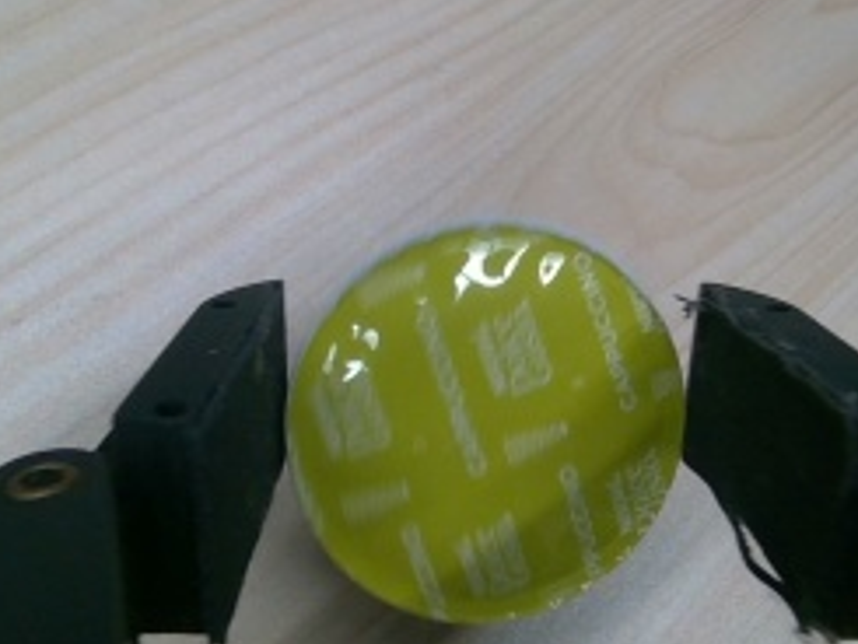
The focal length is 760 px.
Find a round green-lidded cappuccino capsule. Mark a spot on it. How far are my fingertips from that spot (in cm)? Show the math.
Where the fingertips would meet: at (488, 351), depth ≈ 11.4 cm
Round green-lidded cappuccino capsule: at (488, 390), depth ≈ 8.7 cm
Ahead = object depth - fingertip depth = 8.7 - 11.4 = -2.7 cm
Right of the fingertips ≈ -0.2 cm
Down from the fingertips ≈ 0.3 cm
Distance = sqrt(ahead^2 + right^2 + down^2) = sqrt((-2.7)^2 + (-0.2)^2 + 0.3^2) = 2.7 cm
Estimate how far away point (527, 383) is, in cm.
8.7
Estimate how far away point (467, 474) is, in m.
0.086
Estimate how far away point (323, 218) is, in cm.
14.8
